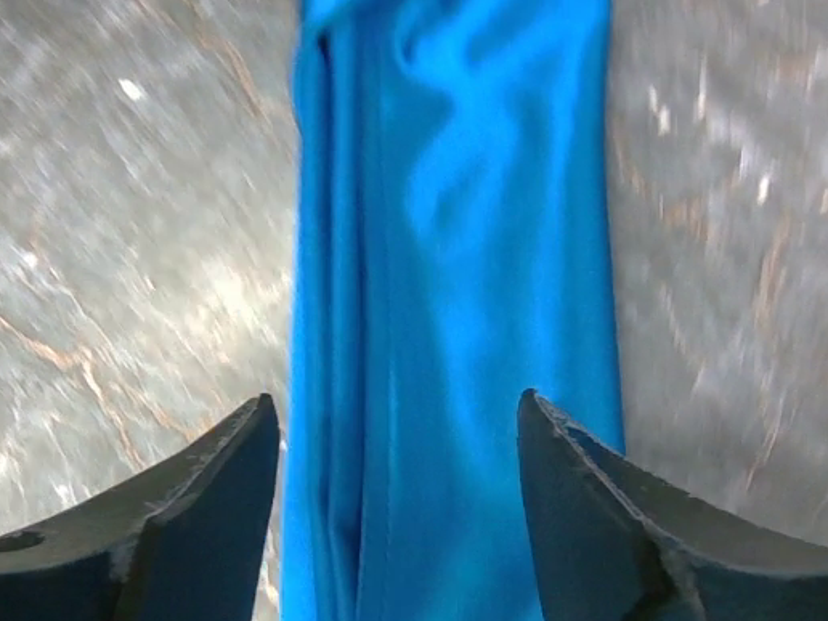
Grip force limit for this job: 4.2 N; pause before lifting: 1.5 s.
Compute the distance along the gripper's forward axis from the finger tips to the cloth near (451, 267). A rough figure will do. Spell it out. Two inches.
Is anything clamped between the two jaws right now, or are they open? Nothing clamped; they're open
Compared with the jaws, is the cloth near (451, 267) on the left or the right? Right.
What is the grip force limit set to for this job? 4.2 N
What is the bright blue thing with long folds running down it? A folded piece of fabric
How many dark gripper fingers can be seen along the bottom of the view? Two
